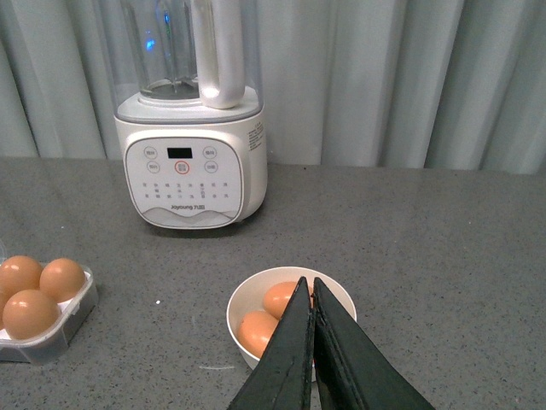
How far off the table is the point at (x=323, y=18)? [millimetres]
Around 272 millimetres.
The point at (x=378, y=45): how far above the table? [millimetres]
Around 229 millimetres.
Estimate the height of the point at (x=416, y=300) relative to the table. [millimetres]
Around 0 millimetres.
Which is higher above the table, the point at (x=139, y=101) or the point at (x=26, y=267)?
The point at (x=139, y=101).
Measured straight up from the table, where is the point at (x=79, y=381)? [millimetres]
Around 0 millimetres.
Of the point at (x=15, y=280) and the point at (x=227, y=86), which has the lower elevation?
The point at (x=15, y=280).
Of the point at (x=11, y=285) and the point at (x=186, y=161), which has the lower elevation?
The point at (x=11, y=285).
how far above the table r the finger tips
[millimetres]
Around 217 millimetres.
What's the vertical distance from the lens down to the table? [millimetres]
Around 287 millimetres.
